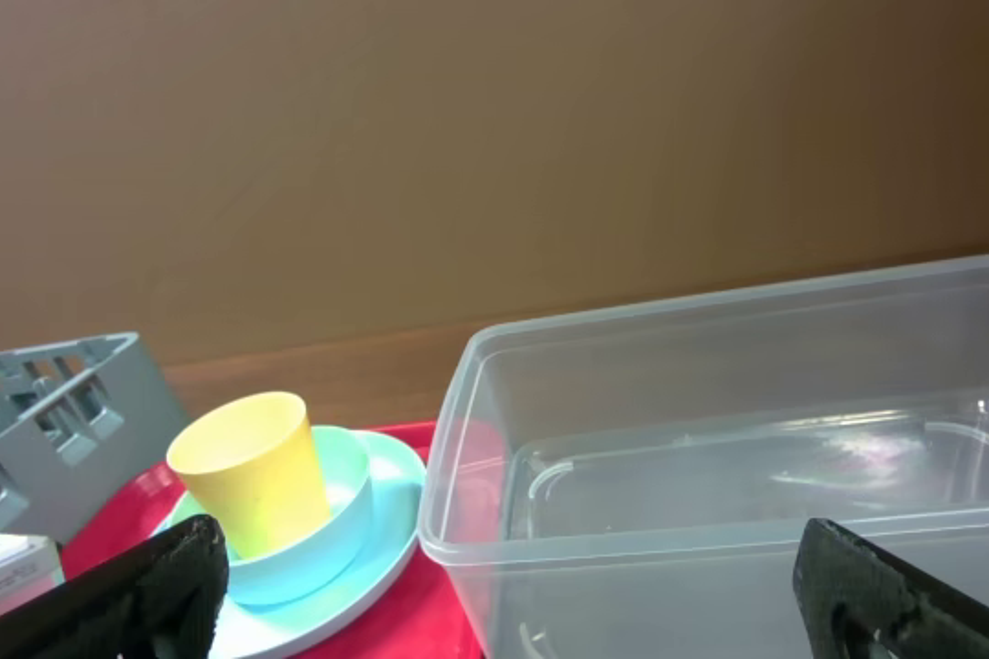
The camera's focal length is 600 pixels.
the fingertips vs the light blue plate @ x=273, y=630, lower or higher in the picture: Higher.
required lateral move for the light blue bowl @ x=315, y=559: Left.
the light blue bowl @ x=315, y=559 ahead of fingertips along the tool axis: 16.3 cm.
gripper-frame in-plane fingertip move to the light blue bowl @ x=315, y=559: Left: 10.5 cm and down: 17.3 cm.
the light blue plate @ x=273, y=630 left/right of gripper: Left.
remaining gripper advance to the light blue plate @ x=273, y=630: 14.5 cm.
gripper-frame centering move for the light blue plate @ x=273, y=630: Left: 12.6 cm and down: 20.4 cm.
